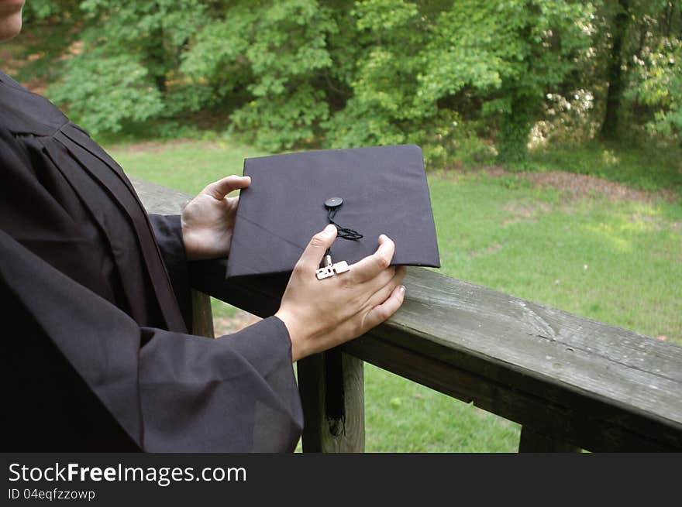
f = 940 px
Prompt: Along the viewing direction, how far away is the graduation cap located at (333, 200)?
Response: The depth of the graduation cap located at (333, 200) is 111.2 cm.

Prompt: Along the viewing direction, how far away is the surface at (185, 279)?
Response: The depth of the surface at (185, 279) is 120.2 cm.

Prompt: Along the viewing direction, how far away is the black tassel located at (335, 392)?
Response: The depth of the black tassel located at (335, 392) is 111.8 cm.

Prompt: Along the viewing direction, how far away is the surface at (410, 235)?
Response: The depth of the surface at (410, 235) is 106.7 cm.

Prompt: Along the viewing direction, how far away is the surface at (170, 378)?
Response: The depth of the surface at (170, 378) is 89.0 cm.

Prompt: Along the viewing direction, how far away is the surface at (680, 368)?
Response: The depth of the surface at (680, 368) is 88.8 cm.

